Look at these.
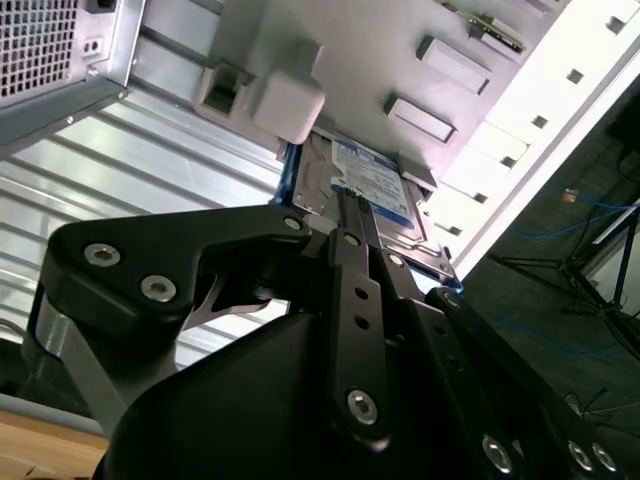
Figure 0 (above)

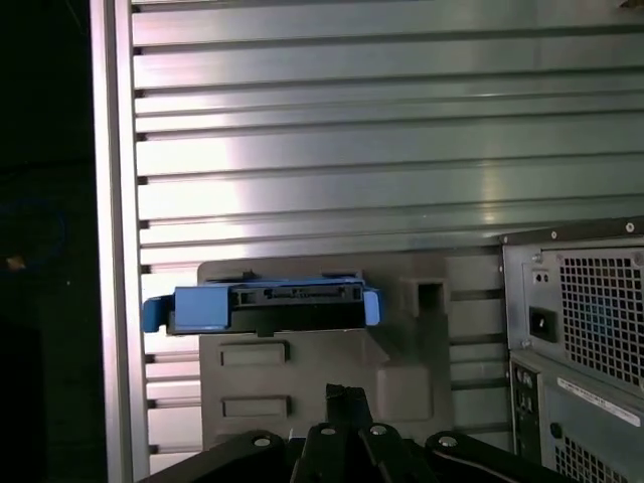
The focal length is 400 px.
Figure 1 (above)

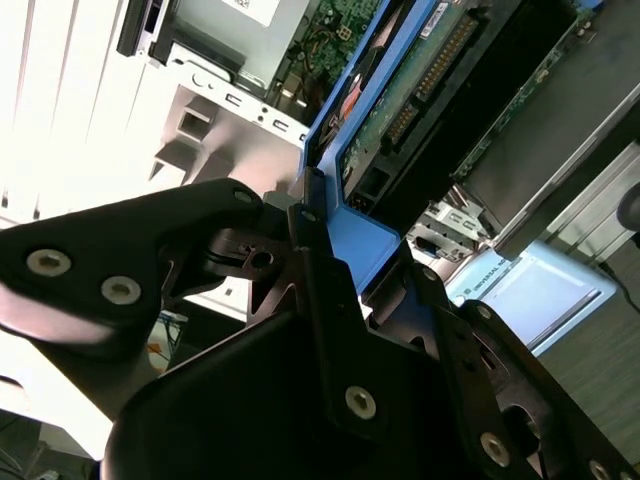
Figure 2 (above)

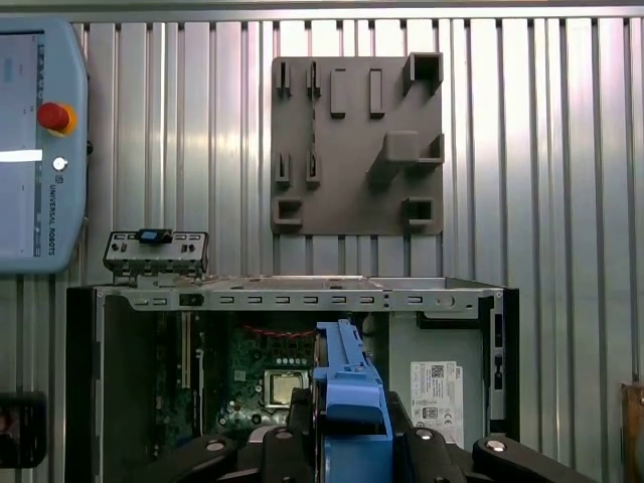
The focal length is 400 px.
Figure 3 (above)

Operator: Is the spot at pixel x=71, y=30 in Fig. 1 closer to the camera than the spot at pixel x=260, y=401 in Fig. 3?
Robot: No
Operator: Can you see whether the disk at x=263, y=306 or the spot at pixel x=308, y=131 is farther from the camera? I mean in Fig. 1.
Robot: The spot at pixel x=308, y=131
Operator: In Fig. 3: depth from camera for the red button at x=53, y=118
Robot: 43 cm
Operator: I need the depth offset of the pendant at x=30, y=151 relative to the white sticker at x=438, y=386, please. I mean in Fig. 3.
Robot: 12 cm
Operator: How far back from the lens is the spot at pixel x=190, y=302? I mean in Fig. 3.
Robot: 31 cm
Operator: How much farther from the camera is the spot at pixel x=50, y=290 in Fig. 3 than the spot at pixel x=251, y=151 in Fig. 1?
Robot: 12 cm
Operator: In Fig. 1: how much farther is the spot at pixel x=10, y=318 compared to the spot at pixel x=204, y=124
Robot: 77 cm
